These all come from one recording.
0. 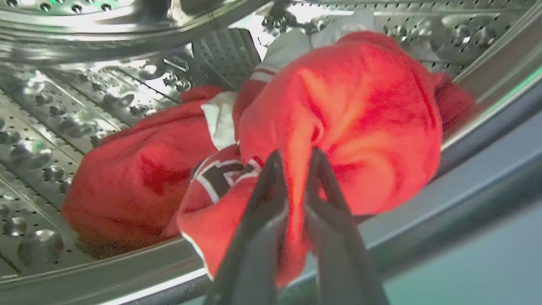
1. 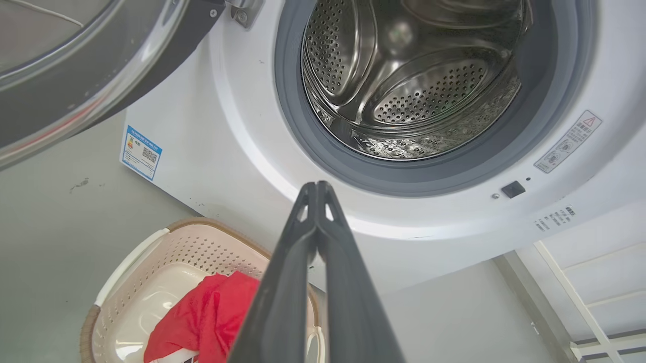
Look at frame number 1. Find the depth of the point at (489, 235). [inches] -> It's roughly 15 inches from the lens.
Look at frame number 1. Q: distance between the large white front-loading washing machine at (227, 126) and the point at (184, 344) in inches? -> Roughly 12 inches in a straight line.
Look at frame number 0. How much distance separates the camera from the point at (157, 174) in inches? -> Estimated at 9 inches.
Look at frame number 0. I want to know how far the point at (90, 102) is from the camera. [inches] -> 12 inches from the camera.
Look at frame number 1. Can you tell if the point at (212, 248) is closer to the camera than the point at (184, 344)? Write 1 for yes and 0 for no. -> 0
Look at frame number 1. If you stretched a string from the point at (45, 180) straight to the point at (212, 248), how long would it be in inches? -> About 13 inches.
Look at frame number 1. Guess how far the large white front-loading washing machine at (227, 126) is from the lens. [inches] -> Roughly 15 inches from the viewpoint.
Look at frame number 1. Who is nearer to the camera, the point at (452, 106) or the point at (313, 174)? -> The closer one is the point at (313, 174).
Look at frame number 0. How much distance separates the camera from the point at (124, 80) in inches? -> The camera is 13 inches from the point at (124, 80).
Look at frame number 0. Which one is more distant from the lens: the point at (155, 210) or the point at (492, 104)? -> My answer is the point at (155, 210).
